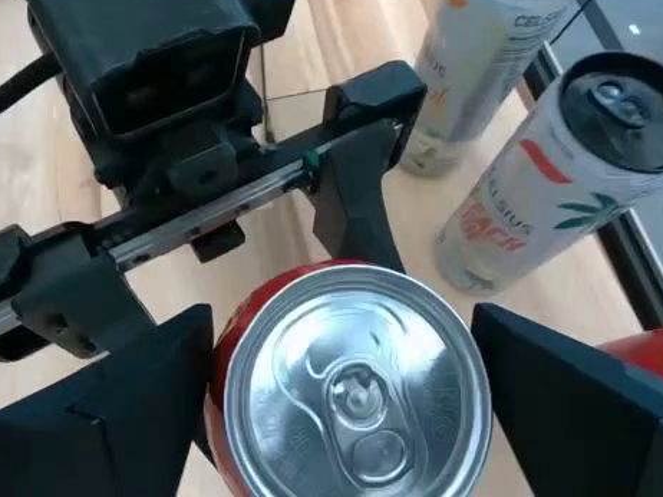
Q: Moving the black lid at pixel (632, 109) the greatest distance sideways to touch a side border, which border, left or right, would it touch?
A: Left
Q: From which side should air be blown at the black lid to move it toward the photo's middle, left or right?
A: Right
